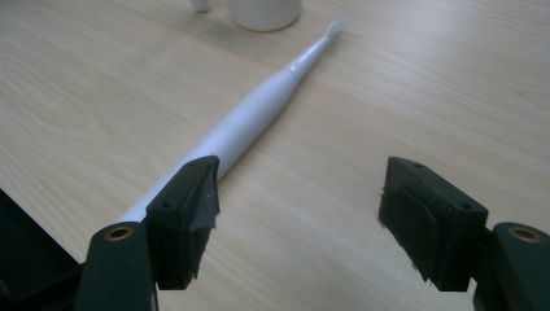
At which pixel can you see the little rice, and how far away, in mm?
I can't tell, because I don't see any little rice.
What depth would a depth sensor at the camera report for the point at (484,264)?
66 mm
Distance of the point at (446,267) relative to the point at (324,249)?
88 mm
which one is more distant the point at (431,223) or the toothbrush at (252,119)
the toothbrush at (252,119)
